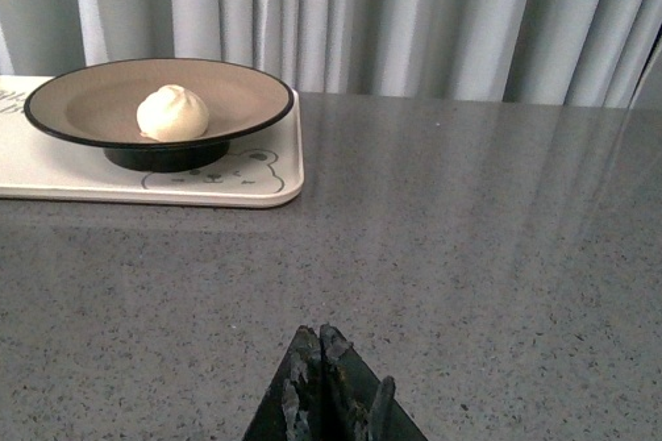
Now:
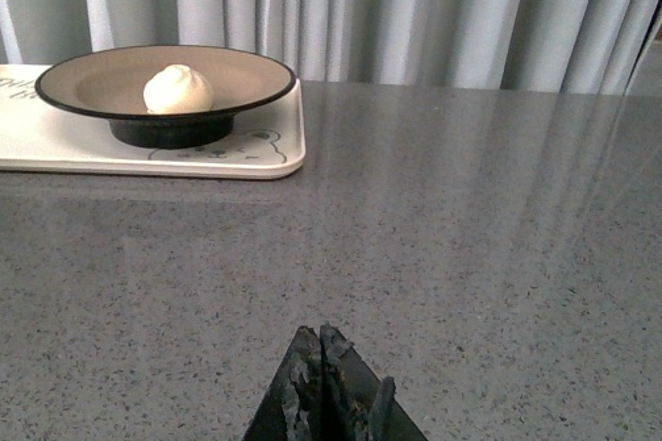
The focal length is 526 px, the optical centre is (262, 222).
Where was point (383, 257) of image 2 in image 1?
[384, 298]
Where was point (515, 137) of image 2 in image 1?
[518, 156]
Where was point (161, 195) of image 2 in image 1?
[154, 226]
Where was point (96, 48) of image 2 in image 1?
[89, 58]
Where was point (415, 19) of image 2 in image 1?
[416, 29]
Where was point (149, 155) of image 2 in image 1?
[142, 180]
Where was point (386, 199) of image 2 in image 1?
[386, 229]
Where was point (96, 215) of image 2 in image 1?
[87, 249]
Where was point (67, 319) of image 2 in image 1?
[55, 373]
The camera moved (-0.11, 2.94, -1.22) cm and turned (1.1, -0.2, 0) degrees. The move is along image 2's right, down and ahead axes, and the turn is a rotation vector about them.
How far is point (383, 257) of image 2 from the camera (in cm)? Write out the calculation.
Same point in image 1: (384, 298)
Lens distortion: small
Without the rotation = (384, 298) rotated by (-1.1, 0.2, 0) degrees = (386, 308)
Shift in y = 308 − 257 = 51 px
Pixels from centre = 308 − 222 = 86 px
Depth = (focal length × move down − pixels from centre × move ahead) / shift = (526 × 2.94 − 86 × (-1.22)) / 51 = (1546.44 − (-104.92)) / 51 = 1651.36 / 51 = 32.4 cm
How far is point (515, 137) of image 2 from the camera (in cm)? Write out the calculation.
Same point in image 1: (518, 156)
Lens distortion: small
Without the rotation = (518, 156) rotated by (-1.1, 0.2, 0) degrees = (520, 166)
Shift in y = 166 − 137 = 29 px
Pixels from centre = 166 − 222 = -56 px
Depth = (focal length × move down − pixels from centre × move ahead) / shift = (526 × 2.94 − (-56) × (-1.22)) / 29 = (1546.44 − 68.32) / 29 = 1478.12 / 29 = 51.0 cm
